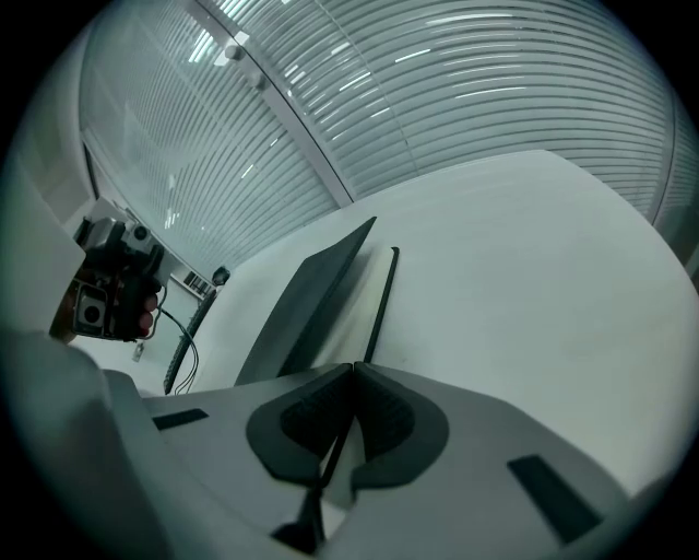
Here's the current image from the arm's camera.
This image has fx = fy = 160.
<question>the camera and pixel x=363, y=299 more than 0.2 m apart? Return a boolean.</question>
<answer>false</answer>
<question>How far does pixel x=206, y=260 lie from the point of view of this shot, in m?</question>
<answer>0.76 m</answer>
<question>Could you estimate how far pixel x=327, y=156 is from the camera, in m?</question>
<answer>0.31 m</answer>
<question>What is the Euclidean distance between pixel x=327, y=156 and pixel x=285, y=140, in m?</question>
<answer>0.11 m</answer>
<question>What is the distance between pixel x=310, y=158 and pixel x=352, y=135, measured point to point, in m?</question>
<answer>0.10 m</answer>
<question>Please tell me whether pixel x=285, y=140 or pixel x=433, y=140 is farther from the camera.</question>
<answer>pixel x=285, y=140</answer>
<question>Pixel x=433, y=140 is how far from pixel x=206, y=260, in m?</question>
<answer>1.12 m</answer>
